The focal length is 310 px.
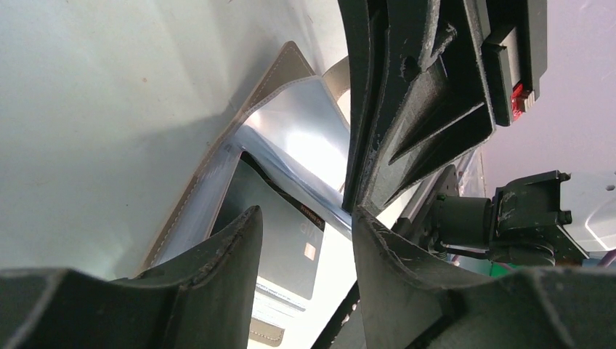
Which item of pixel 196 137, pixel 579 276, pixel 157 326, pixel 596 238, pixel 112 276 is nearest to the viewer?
pixel 579 276

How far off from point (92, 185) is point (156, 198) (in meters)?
0.025

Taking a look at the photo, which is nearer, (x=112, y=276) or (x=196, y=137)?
(x=112, y=276)

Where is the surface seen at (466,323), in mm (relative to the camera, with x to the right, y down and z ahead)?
(24, 22, 47)

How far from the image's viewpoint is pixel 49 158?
111 mm

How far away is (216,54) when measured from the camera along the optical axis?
164 mm

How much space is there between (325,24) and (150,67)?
14.5 cm

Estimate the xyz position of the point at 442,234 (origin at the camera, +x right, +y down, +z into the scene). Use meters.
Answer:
(0.162, 0.071, 0.377)

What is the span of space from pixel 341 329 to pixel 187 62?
22.2cm

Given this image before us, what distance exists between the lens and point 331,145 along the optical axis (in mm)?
190

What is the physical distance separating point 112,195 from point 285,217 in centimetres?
8.7

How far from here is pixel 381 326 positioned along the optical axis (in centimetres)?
8.6

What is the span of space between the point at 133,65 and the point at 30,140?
48 millimetres

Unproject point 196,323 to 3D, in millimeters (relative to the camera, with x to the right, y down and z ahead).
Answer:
(-23, 29, 62)

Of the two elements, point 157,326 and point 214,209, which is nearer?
point 157,326

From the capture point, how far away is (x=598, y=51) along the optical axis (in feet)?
1.555

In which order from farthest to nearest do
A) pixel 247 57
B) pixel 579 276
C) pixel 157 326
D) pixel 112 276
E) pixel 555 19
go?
pixel 555 19, pixel 247 57, pixel 112 276, pixel 157 326, pixel 579 276

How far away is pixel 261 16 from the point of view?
0.615 feet

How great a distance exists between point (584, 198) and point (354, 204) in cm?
26.0

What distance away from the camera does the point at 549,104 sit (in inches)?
21.32

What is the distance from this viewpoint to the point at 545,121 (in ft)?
1.828

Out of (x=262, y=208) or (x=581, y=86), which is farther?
(x=581, y=86)

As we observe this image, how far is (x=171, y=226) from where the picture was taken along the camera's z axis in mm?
144
